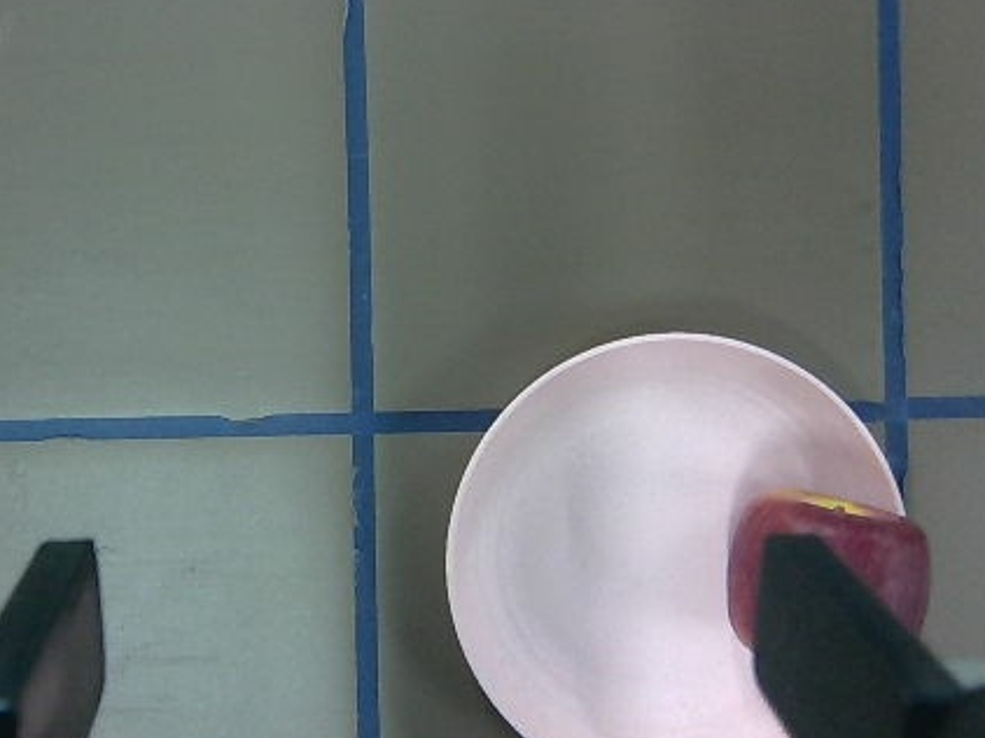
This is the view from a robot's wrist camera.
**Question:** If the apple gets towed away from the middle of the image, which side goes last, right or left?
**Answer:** left

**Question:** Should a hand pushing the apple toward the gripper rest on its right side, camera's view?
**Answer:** yes

